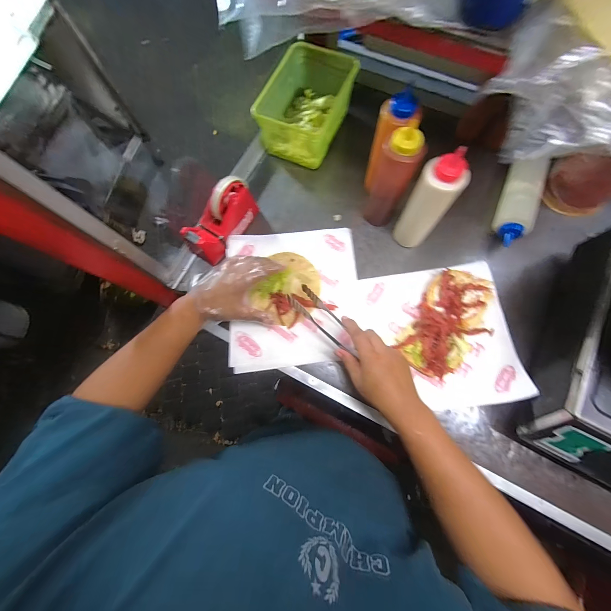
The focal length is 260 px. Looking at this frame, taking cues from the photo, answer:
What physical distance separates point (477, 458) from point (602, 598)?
90.4 cm

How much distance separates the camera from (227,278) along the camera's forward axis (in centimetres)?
44.1

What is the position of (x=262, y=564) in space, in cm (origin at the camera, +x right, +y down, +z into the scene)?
(-3.0, 18.3, 18.5)

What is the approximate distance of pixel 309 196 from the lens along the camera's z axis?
568mm

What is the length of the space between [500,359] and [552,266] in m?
0.212

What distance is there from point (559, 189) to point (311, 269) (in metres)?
0.525

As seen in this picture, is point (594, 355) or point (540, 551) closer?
point (540, 551)

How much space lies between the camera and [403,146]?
0.378m

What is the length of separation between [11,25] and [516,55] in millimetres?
1571

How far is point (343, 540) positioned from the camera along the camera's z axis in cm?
23.2

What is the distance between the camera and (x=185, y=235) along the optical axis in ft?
1.573

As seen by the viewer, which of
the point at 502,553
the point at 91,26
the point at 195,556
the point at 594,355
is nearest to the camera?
the point at 195,556

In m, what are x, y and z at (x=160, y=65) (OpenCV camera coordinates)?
(-0.863, -1.432, 1.559)

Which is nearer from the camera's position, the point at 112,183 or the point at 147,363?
the point at 147,363

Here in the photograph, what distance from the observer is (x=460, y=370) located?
47.0 cm

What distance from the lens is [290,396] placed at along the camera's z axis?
0.986 metres

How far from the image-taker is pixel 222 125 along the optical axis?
1994 millimetres

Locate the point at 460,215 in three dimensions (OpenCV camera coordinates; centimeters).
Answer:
(34.3, -20.0, 57.9)

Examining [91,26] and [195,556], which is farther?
[91,26]

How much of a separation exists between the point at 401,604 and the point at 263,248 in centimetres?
51.3

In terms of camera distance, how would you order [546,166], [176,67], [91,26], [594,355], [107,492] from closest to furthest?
[107,492]
[594,355]
[546,166]
[91,26]
[176,67]

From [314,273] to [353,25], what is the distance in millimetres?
341

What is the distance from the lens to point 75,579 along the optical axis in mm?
153
